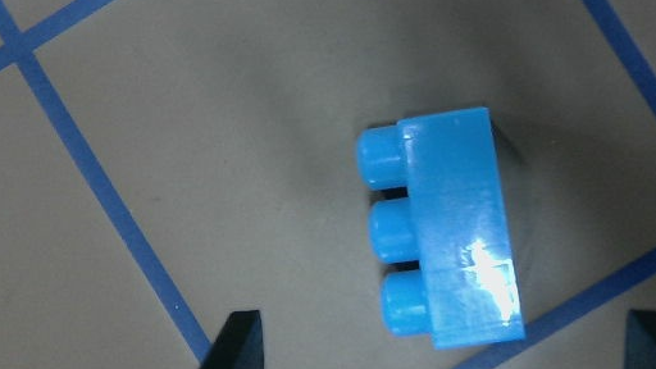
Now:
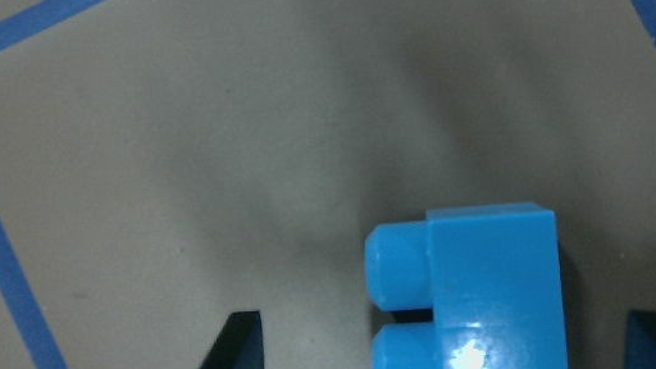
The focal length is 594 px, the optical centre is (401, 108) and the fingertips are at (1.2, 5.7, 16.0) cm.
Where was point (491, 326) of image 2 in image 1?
[449, 194]
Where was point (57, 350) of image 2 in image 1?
[145, 241]
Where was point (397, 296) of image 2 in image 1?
[382, 178]
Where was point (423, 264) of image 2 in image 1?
[398, 155]
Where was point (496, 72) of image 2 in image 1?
[445, 8]
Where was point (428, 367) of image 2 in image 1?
[408, 226]
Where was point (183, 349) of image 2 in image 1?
[234, 231]
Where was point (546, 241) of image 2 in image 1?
[485, 131]
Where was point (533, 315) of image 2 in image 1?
[479, 183]
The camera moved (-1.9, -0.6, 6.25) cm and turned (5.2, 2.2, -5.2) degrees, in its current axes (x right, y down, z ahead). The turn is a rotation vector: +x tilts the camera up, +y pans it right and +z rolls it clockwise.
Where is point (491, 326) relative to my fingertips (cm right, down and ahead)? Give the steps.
In image 1: (449, 194)
Lens distortion: small
Without the rotation = (449, 194) rotated by (-5.2, -2.2, 5.2) degrees = (416, 253)
Shift in x = 416 − 491 = -75 px
Pixels from centre = 416 − 401 = 15 px
Depth = (focal length × move right − pixels from centre × move ahead) ÷ shift = (594 × (-1.9) − 15 × 6.25) ÷ (-75) = (-1128.6 − 93.75) ÷ (-75) = -1222.35 ÷ (-75) = 16.3 cm
Right of the camera = (x − centre x) × depth ÷ focal length = (491 − 401) × 16.3 ÷ 594 = 2.5 cm
Down from the camera = (y − centre y) × depth ÷ focal length = (326 − 108) × 16.3 ÷ 594 = 6.0 cm
Offset = (right, down, depth) − fingertips = (2.5, 6.0, 16.3) − (1.2, 5.7, 16.0) = (1.3, 0.3, 0.3) cm
Between the fingers? yes
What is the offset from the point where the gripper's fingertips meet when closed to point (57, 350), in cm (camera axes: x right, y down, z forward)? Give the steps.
In image 1: (145, 241)
Lens distortion: small
Without the rotation = (145, 241) rotated by (-5.2, -2.2, 5.2) degrees = (97, 276)
Shift in y = 276 − 350 = -74 px
Pixels from centre = 276 − 108 = 168 px
Depth = (focal length × move down − pixels from centre × move ahead) ÷ shift = (594 × (-0.6) − 168 × 6.25) ÷ (-74) = (-356.4 − 1050) ÷ (-74) = -1406.4 ÷ (-74) = 19.0 cm
Right of the camera = (x − centre x) × depth ÷ focal length = (57 − 401) × 19.0 ÷ 594 = -11.0 cm
Down from the camera = (y − centre y) × depth ÷ focal length = (350 − 108) × 19.0 ÷ 594 = 7.7 cm
Offset = (right, down, depth) − fingertips = (-11.0, 7.7, 19.0) − (1.2, 5.7, 16.0) = (-12.2, 2.0, 3.0) cm
Between the fingers? no
